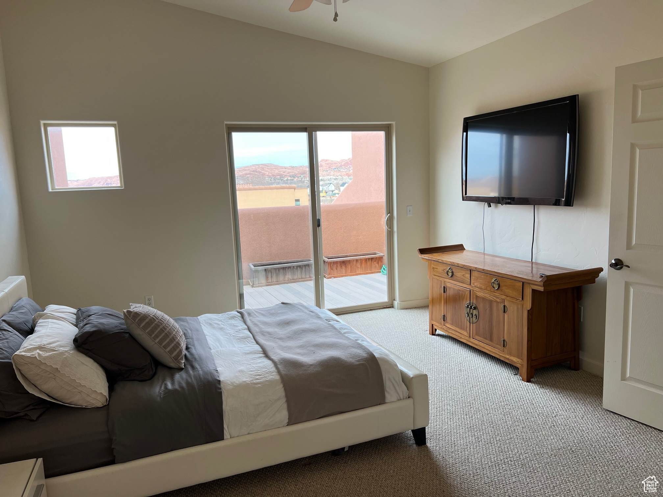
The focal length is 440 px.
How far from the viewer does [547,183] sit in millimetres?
3396

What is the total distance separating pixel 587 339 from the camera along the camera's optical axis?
3367 mm

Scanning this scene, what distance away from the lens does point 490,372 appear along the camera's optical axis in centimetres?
341

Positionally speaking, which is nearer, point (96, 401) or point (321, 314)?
point (96, 401)

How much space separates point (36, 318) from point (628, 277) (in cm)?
339

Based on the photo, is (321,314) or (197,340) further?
(321,314)

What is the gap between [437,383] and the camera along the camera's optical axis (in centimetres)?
327

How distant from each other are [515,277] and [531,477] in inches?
53.6

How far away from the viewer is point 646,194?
249 cm

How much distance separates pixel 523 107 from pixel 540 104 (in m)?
0.17

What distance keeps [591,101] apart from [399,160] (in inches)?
81.1

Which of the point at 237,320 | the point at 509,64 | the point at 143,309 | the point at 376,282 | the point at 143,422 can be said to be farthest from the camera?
the point at 376,282

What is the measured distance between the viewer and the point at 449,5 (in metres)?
3.39

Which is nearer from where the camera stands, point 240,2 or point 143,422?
point 143,422

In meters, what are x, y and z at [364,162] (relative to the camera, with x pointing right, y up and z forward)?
(0.37, 0.95, 4.92)

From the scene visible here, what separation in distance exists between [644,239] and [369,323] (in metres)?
2.65

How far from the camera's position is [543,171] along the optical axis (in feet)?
11.2

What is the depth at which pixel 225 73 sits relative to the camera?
4.14 m

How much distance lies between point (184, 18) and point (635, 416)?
4.56 metres

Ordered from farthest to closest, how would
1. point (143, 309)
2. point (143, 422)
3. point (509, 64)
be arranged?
1. point (509, 64)
2. point (143, 309)
3. point (143, 422)

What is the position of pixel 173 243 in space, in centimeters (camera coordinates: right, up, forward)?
(-147, 5, 414)

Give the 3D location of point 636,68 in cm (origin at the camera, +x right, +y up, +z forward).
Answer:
(168, 99, 246)

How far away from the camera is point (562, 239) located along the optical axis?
3480 millimetres
